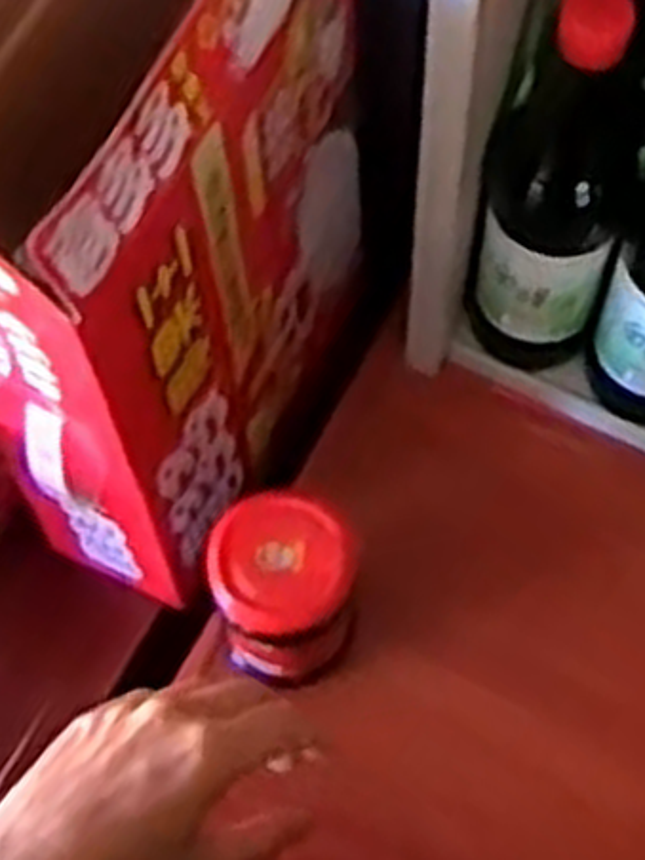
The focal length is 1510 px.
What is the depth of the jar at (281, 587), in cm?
73.4
